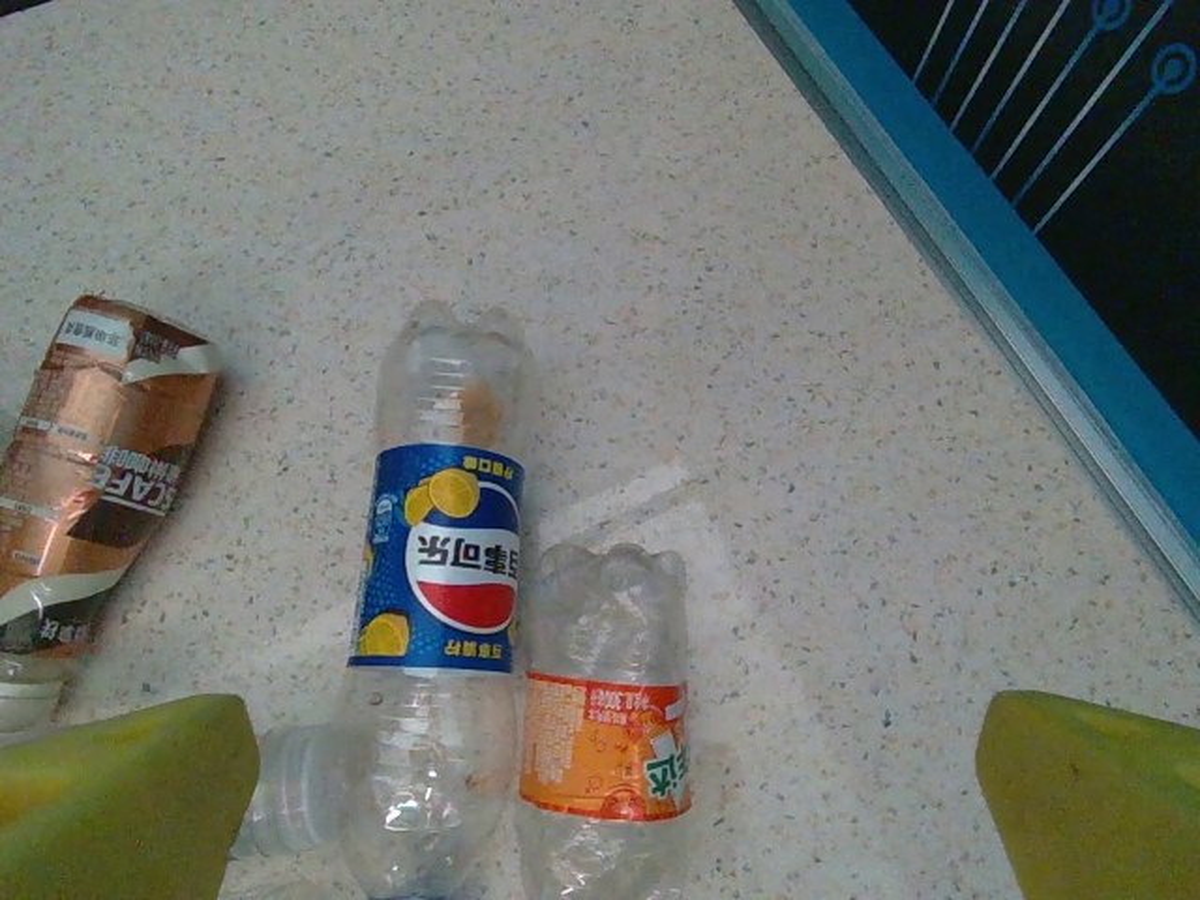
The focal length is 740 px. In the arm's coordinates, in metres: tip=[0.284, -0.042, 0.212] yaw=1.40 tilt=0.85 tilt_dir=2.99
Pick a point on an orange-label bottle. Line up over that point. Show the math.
Orange-label bottle: at (602, 745)
Spot straight below the gripper: (623, 745)
Offset right in the image ≈ -0.007 m
Offset up in the image ≈ 0.000 m
Image right, in the arm's axes = (cos(yaw), sin(yaw)) = (cos(1.40), sin(1.40)) = (0.170, 0.985)
Image up, in the arm's axes = (-sin(yaw), cos(yaw)) = (-0.985, 0.170)
Move = offset right × image right + offset up × image up = -0.007 × (0.170, 0.985) + 0.000 × (-0.985, 0.170) = (-0.001, -0.007) m
New position = tip + move = (0.284, -0.042) + (-0.001, -0.007) = (0.283, -0.049) m
Length of the move = √((-0.001)² + (-0.007)²) = 0.007 m
Already lined up (within 0.02 m)? 0.007 < 0.02, so yes
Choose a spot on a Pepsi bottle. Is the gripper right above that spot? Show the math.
Pepsi bottle: at (443, 563)
Spot straight below the gripper: (623, 745)
Offset right in the image ≈ -0.060 m
Offset up in the image ≈ 0.058 m
Image right, in the arm's axes = (cos(yaw), sin(yaw)) = (cos(1.40), sin(1.40)) = (0.170, 0.985)
Image up, in the arm's axes = (-sin(yaw), cos(yaw)) = (-0.985, 0.170)
Move = offset right × image right + offset up × image up = -0.060 × (0.170, 0.985) + 0.058 × (-0.985, 0.170) = (-0.067, -0.049) m
New position = tip + move = (0.284, -0.042) + (-0.067, -0.049) = (0.217, -0.091) m
Length of the move = √((-0.067)² + (-0.049)²) = 0.083 m
Lined up (within 0.02 m)? 0.083 ≥ 0.02, so no
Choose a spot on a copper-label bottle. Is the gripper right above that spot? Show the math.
Copper-label bottle: at (98, 479)
Spot straight below the gripper: (623, 745)
Offset right in the image ≈ -0.196 m
Offset up in the image ≈ 0.094 m
Image right, in the arm's axes = (cos(yaw), sin(yaw)) = (cos(1.40), sin(1.40)) = (0.170, 0.985)
Image up, in the arm's axes = (-sin(yaw), cos(yaw)) = (-0.985, 0.170)
Move = offset right × image right + offset up × image up = -0.196 × (0.170, 0.985) + 0.094 × (-0.985, 0.170) = (-0.126, -0.177) m
New position = tip + move = (0.284, -0.042) + (-0.126, -0.177) = (0.158, -0.219) m
Length of the move = √((-0.126)² + (-0.177)²) = 0.217 m
Lined up (within 0.02 m)? 0.217 ≥ 0.02, so no
